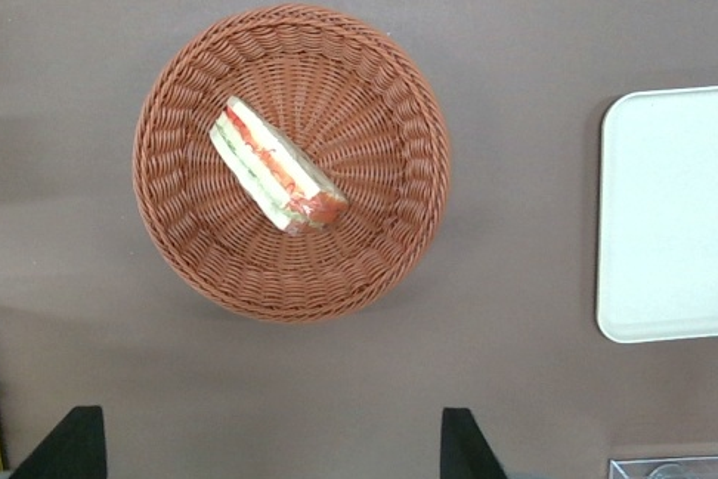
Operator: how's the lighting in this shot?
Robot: Soft and fairly even, with only faint shadows on the surface.
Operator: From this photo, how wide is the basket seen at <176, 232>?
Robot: ~29.1 cm.
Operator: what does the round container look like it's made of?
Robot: It looks like woven brown wicker or a wicker-style plastic.
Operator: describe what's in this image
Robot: A top-down view of a grey surface with a wrapped sandwich in a round brown basket, part of a pale tray on the right, a clear object at the bottom right corner, and two dark gripper fingers at the bottom edge.
